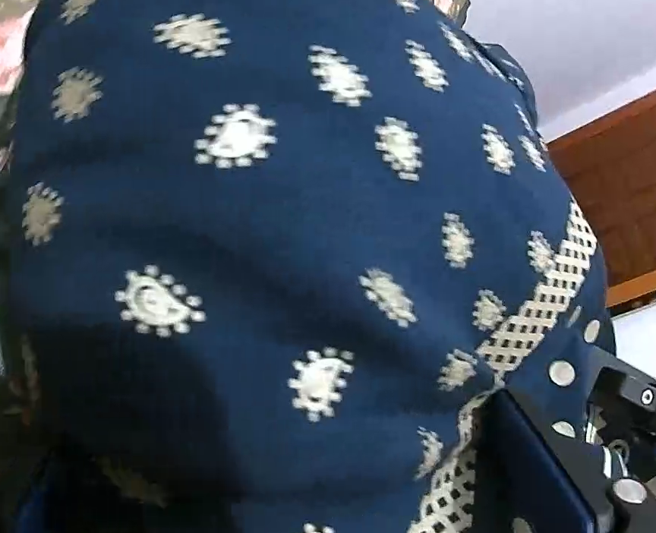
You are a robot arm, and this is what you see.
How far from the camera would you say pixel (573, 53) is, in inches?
Approx. 61.6 inches.
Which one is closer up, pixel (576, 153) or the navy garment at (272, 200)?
The navy garment at (272, 200).
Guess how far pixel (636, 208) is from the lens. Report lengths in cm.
Approx. 163.1 centimeters.
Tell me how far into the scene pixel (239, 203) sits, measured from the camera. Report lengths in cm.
Approx. 6.3 centimeters.
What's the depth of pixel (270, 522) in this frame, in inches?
Approx. 2.6 inches.
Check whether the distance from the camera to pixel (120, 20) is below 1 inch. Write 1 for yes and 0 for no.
0
